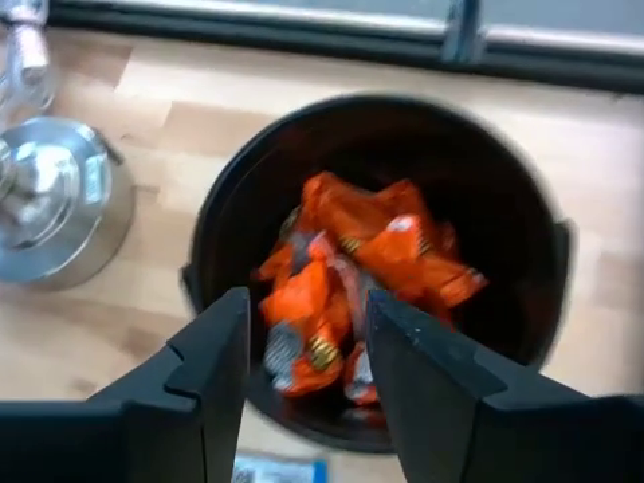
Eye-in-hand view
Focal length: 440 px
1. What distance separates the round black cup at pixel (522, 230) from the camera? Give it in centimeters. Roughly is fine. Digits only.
19
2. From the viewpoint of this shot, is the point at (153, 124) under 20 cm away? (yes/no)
no
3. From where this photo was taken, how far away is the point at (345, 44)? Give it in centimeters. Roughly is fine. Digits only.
32
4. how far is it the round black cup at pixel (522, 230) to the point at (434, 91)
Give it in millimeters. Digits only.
160
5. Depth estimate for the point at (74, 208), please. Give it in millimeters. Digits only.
278
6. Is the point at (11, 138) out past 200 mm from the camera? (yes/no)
yes
